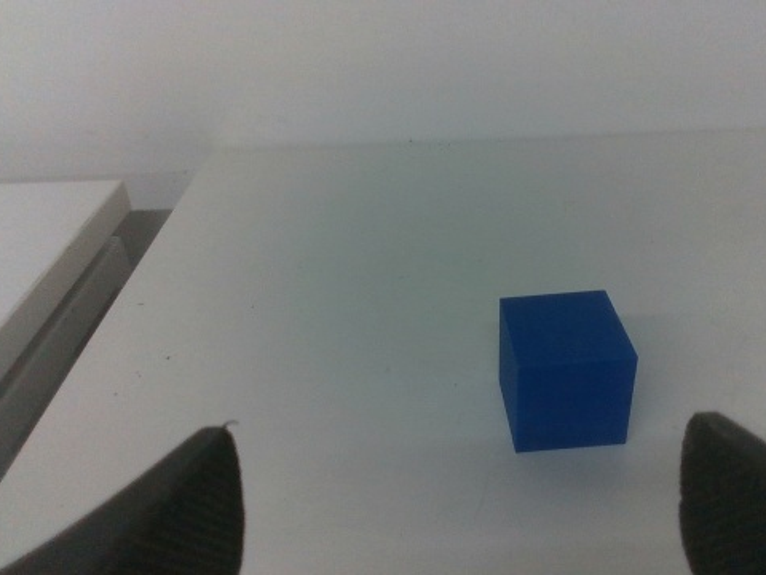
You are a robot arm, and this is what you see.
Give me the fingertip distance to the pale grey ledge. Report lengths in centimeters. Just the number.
41.8

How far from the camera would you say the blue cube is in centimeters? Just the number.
29.0

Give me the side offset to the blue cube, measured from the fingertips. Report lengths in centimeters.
4.8 right

